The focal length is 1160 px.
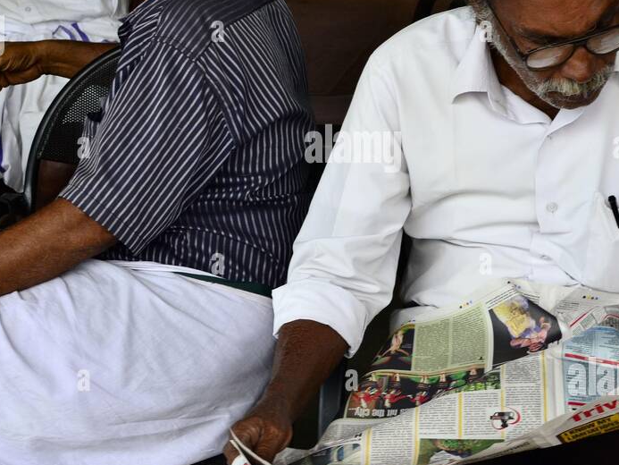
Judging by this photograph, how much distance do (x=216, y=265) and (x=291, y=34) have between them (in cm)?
48

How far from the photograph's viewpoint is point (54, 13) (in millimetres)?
3386

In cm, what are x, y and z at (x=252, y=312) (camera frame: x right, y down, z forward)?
(-10, 14, 199)

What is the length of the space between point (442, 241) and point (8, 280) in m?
0.73

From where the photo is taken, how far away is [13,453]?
181 cm

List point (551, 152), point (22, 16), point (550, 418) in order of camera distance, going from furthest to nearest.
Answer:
1. point (22, 16)
2. point (551, 152)
3. point (550, 418)

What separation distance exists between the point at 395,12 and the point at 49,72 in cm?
381

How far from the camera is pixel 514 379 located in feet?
5.42

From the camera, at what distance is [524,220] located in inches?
76.4

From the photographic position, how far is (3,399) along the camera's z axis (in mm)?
1821

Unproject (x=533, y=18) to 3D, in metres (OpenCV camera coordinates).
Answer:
(0.34, -0.32, 1.71)

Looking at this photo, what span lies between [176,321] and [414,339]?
394mm

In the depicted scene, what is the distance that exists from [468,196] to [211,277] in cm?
47

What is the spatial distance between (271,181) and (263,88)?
16cm

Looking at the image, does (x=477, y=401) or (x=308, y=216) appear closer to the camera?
(x=477, y=401)

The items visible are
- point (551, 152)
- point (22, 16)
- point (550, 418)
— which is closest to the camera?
point (550, 418)

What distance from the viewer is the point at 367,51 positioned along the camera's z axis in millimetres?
4538

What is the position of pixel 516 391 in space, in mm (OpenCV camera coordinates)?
(292, 223, 1631)

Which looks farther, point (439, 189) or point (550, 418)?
point (439, 189)

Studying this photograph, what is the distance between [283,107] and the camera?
2.04m

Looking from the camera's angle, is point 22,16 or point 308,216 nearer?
point 308,216

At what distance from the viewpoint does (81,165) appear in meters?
2.00

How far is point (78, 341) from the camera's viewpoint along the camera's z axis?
1.88m
